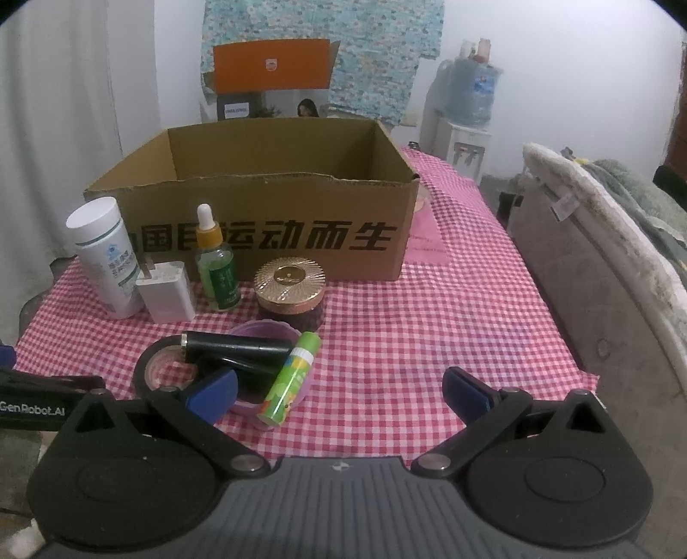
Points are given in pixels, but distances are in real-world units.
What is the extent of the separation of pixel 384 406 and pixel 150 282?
0.20 m

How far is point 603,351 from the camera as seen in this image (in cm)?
41.7

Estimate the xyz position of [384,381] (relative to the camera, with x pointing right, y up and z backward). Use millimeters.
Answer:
(31, -64, -227)

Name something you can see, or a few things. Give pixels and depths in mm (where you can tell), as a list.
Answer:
- gold-lidded jar [289, 286]: 235 mm
- black tube [236, 344]: 194 mm
- purple bowl [266, 334]
- orange box [270, 64]: 924 mm
- white charger plug [165, 289]: 231 mm
- black tape roll [156, 372]: 208 mm

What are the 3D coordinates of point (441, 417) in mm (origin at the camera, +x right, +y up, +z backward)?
(69, -86, -203)

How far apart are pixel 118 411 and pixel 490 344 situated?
26.9 cm

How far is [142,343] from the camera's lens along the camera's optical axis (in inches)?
9.19

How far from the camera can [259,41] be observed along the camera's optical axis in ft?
2.77

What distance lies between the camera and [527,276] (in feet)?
1.07

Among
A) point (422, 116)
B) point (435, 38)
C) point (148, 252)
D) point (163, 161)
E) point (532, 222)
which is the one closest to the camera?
point (148, 252)

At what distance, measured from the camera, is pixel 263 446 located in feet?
0.60

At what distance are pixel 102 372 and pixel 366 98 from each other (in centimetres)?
184.3

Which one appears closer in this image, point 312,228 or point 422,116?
point 312,228

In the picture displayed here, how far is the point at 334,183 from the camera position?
232mm

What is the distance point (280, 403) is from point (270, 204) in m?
0.15

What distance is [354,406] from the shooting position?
21.0 cm

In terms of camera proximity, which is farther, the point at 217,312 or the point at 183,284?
the point at 217,312

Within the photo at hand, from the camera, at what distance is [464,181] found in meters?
0.52
